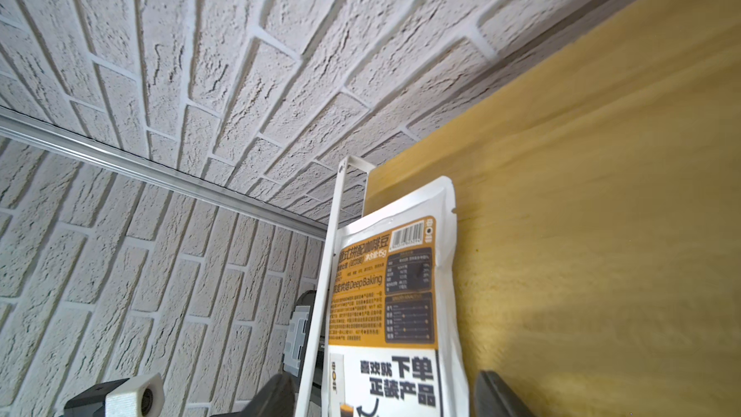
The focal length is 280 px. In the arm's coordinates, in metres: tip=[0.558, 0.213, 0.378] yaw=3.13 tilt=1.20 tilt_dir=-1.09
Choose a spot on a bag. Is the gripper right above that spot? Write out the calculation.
Bag: at (395, 387)
Where the gripper would land: (432, 391)
Offset right in the picture: about -0.020 m
Offset up in the picture: about 0.002 m
Picture right, in the arm's axes = (cos(yaw), sin(yaw)) = (cos(3.13), sin(3.13)) = (-1.000, 0.012)
Picture up, in the arm's axes = (-sin(yaw), cos(yaw)) = (-0.012, -1.000)
Move = offset right * picture right + offset up * picture up = -0.020 * (-1.000, 0.012) + 0.002 * (-0.012, -1.000) = (0.020, -0.002) m
New position = tip + move = (0.558, 0.213) + (0.020, -0.002) = (0.578, 0.211) m
Distance to move = sqrt(0.020^2 + (-0.002)^2) = 0.02010 m
Lined up (within 0.02 m)? 0.02010 >= 0.02, so no
